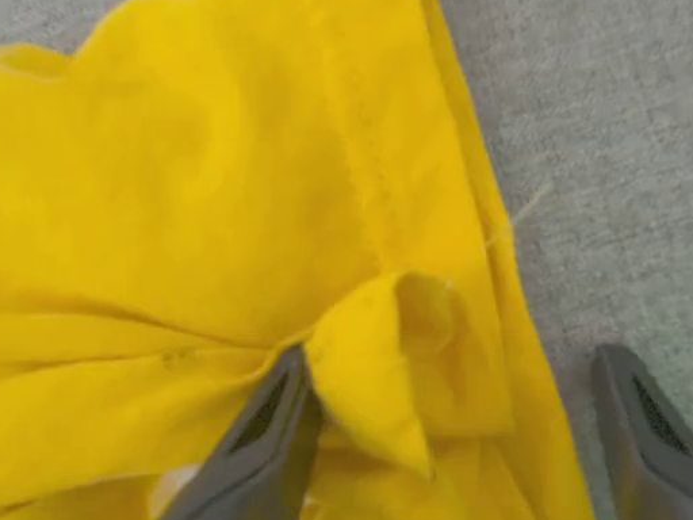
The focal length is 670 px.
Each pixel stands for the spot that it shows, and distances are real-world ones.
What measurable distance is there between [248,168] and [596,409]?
0.201ft

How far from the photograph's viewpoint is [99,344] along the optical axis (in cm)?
10.9

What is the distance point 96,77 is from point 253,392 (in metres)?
0.06

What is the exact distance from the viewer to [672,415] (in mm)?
79

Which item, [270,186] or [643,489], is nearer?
[643,489]

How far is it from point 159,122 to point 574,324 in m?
0.07

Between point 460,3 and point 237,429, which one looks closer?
point 237,429

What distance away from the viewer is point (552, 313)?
0.319 feet

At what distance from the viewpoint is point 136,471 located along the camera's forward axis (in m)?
0.10

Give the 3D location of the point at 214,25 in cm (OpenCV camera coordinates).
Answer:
(-1.9, -3.5, 10.5)

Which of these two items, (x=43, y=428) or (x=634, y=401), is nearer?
(x=634, y=401)

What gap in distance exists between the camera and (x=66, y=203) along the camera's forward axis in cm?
10.9

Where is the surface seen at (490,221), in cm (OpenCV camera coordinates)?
(2.1, -0.6, 9.7)

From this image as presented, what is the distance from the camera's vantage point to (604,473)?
0.301ft

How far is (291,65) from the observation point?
0.338ft

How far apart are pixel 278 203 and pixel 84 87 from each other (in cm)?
3.8

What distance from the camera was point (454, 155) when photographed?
0.10 metres

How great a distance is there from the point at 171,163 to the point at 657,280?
0.07 metres

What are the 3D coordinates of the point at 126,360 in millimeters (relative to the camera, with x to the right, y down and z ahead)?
(-33, 15, 107)

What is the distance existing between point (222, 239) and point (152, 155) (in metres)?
0.02

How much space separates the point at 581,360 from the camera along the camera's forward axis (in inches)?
3.74
